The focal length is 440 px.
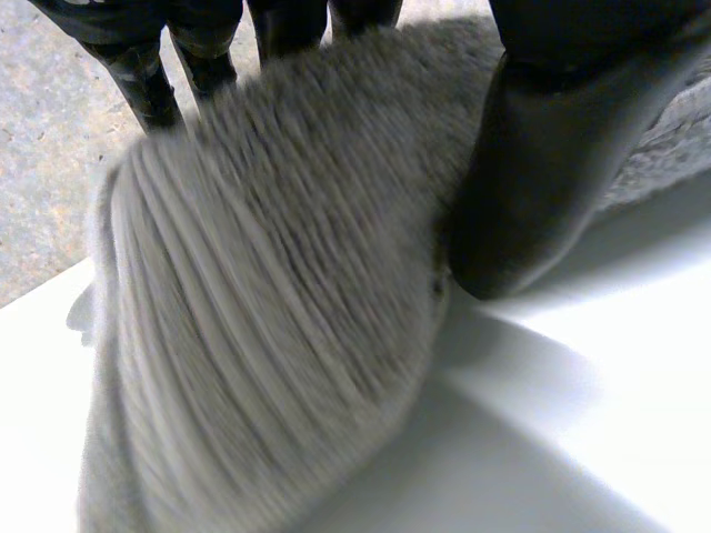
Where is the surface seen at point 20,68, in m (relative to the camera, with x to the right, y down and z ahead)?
(-0.394, -0.237, 0.507)

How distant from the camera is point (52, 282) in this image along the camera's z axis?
540 mm

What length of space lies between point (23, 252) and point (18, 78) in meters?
0.209

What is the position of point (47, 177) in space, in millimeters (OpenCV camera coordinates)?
(-389, -117, 543)

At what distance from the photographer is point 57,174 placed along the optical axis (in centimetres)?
54.8

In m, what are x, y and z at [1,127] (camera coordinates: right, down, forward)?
(-0.420, -0.169, 0.512)

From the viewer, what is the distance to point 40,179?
1.774ft

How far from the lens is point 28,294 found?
0.535 m

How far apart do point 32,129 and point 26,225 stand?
119 mm

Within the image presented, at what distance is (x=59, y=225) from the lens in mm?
562

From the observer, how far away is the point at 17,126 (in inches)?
20.39

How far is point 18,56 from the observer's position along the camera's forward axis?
503mm

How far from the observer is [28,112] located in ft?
1.705

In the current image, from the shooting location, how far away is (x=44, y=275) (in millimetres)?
565
